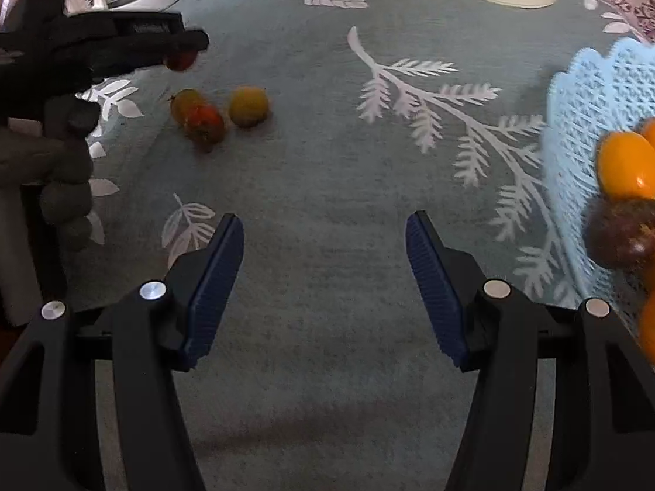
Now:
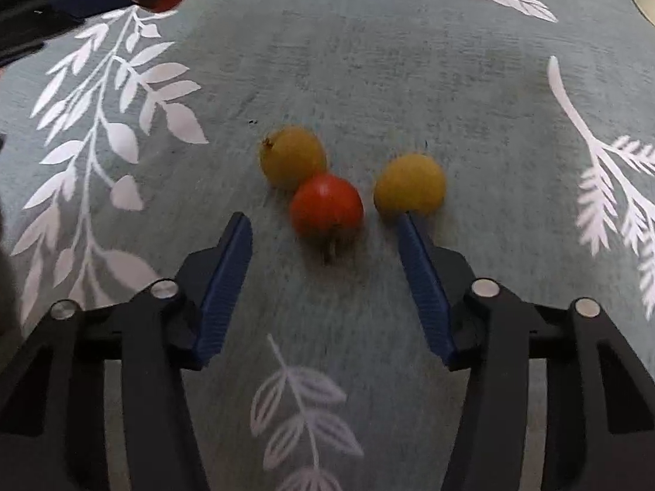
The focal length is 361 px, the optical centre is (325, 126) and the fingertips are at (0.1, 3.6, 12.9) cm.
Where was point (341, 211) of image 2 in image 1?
[207, 117]
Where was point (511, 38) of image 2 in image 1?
[328, 23]
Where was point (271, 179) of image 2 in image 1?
[177, 119]
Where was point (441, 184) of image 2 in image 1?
[264, 99]
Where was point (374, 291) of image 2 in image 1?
[229, 160]
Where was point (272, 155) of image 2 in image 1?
[175, 103]
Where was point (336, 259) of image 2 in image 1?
[211, 150]
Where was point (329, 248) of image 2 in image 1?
[203, 138]
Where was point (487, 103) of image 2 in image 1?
[302, 61]
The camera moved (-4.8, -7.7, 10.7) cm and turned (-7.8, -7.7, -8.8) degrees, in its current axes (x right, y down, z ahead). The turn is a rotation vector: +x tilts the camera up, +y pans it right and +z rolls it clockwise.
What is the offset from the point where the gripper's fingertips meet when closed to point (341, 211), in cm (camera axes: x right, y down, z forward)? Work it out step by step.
Match in image 1: (207, 117)
Lens distortion: small
Without the rotation = (207, 117) rotated by (7.8, 7.7, 8.8) degrees = (264, 55)
Shift in y = 55 - 211 = -156 px
Pixels from centre = 55 - 126 = -71 px
Depth = (focal length · move down - pixels from centre · move ahead) / shift = (361 · (-7.7) - (-71) · 10.7) / (-156) = (-2779.7 - (-759.7)) / (-156) = -2020 / (-156) = 12.9 cm
Right of the camera = (x - centre x) · depth / focal length = (341 - 325) · 12.9 / 361 = 0.6 cm
Down from the camera = (y - centre y) · depth / focal length = (211 - 126) · 12.9 / 361 = 3.0 cm
From the fingertips = (right, down, depth) - fingertips = (0.6, 3.0, 12.9) - (0.1, 3.6, 12.9) = (0.5, -0.6, 0.0) cm
If I closed now, would that point be between the fingertips? yes
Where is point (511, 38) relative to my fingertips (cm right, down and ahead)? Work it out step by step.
Match in image 1: (328, 23)
Lens distortion: too large to triangulate
Depth by eye ≈ 18.8 cm
Right of the camera ≈ 11.0 cm
Down from the camera ≈ -5.2 cm
From the fingertips = (right, down, depth) - fingertips = (11.0, -5.2, 18.8) - (0.1, 3.6, 12.9) = (10.9, -8.8, 5.9) cm
If I closed now, would that point be between the fingertips? no
